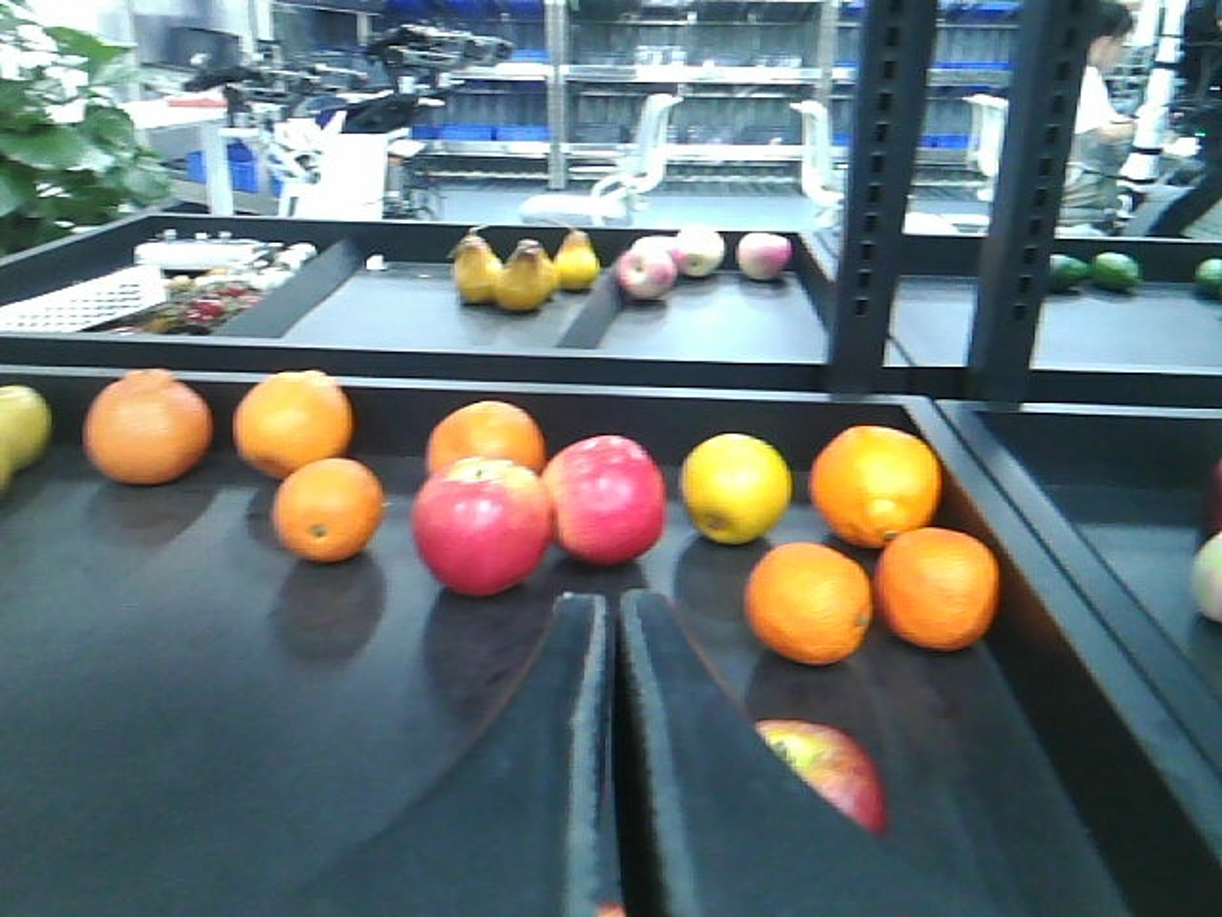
With view-space z negative in front of the camera, would the plant or the lemon have a z of smaller magnitude? Answer the plant or the lemon.
the lemon
Assuming they are the same real size, which would fill less of this camera's frame, the plant or the lemon?
the plant
Suppose the lemon leans over sideways onto the plant. Which side of the lemon should be propped, right or left, camera's view?
left
If this image were projected onto a thin screen and watched from in front of the screen, would the lemon appear to the right or left of the plant?
right
